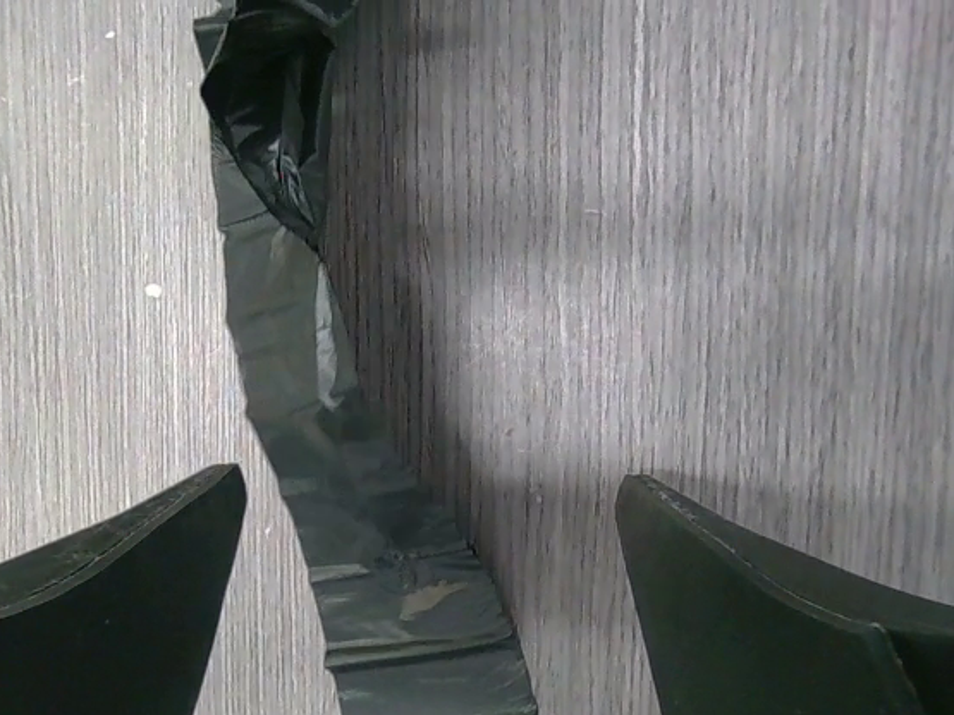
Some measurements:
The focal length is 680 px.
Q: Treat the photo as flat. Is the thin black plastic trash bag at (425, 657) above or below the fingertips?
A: below
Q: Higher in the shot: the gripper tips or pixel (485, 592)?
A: the gripper tips
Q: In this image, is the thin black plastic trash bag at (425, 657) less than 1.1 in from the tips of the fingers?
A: no
